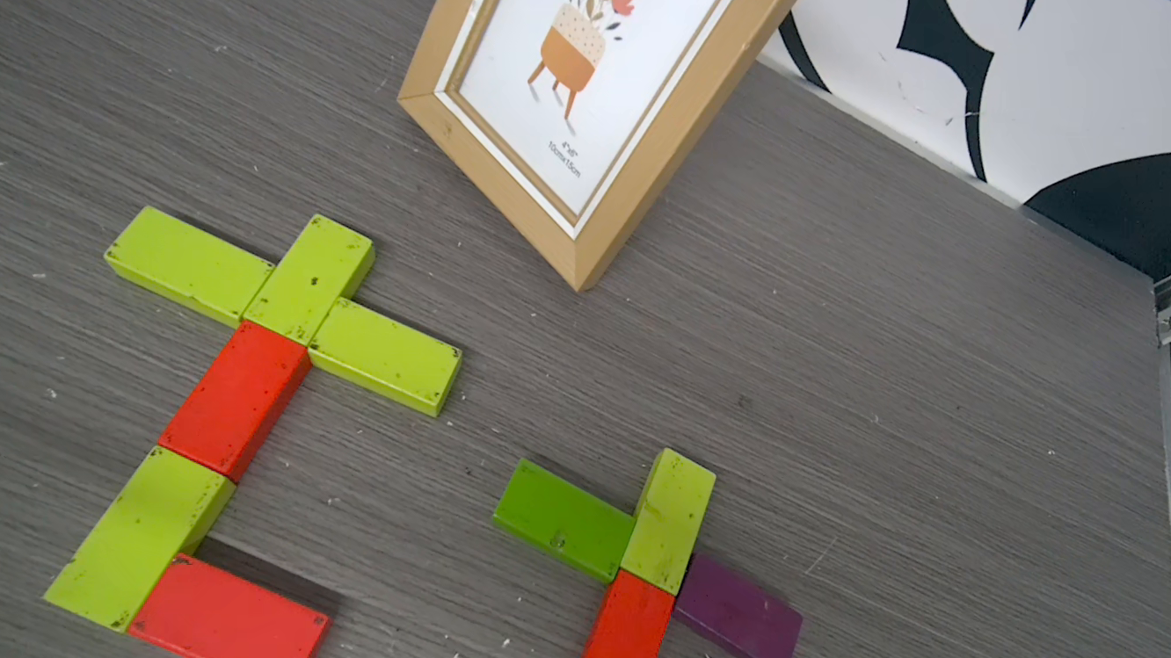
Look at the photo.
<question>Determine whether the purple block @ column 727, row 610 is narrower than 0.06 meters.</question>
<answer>Yes</answer>
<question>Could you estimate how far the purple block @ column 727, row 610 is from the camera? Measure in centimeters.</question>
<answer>Roughly 26.7 centimeters</answer>
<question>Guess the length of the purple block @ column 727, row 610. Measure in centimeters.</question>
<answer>Roughly 5.9 centimeters</answer>
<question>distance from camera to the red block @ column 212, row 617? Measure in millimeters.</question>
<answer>Roughly 216 millimeters</answer>
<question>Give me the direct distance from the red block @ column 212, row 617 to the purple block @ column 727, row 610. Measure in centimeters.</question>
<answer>Roughly 20.5 centimeters</answer>
